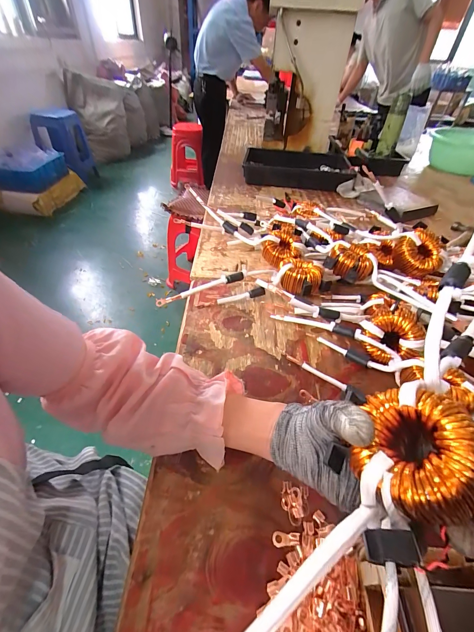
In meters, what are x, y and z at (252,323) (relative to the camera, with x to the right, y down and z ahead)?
(0.026, 0.012, 0.454)

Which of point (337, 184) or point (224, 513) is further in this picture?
point (337, 184)

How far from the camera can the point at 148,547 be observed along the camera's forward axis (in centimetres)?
24.9

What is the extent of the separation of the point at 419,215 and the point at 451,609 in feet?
2.70

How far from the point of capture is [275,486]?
0.956 feet

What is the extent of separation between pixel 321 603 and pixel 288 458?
4.32 inches

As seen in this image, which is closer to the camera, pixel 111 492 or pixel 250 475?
pixel 250 475

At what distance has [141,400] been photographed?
11.20 inches

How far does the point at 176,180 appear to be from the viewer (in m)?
2.46

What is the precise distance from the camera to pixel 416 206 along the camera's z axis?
0.75 meters

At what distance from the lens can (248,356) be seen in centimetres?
40.7

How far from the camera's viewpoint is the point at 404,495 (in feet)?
0.53

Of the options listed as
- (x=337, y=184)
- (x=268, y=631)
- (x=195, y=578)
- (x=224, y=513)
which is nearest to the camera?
(x=268, y=631)

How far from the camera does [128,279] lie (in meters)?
1.61

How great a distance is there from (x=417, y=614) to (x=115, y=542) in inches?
11.76

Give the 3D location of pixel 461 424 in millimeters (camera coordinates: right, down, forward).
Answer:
(130, 63, 162)

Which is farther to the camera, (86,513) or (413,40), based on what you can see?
(413,40)

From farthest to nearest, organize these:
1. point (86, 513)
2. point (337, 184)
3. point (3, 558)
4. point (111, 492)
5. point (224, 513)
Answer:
point (337, 184) → point (111, 492) → point (86, 513) → point (224, 513) → point (3, 558)

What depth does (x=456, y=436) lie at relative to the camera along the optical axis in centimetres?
15.9

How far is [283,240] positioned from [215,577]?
0.50 m

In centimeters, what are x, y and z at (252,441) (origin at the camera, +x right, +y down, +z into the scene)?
(1.5, 12.3, 27.2)

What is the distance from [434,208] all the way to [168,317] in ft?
3.84

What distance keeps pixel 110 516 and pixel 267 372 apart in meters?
0.26
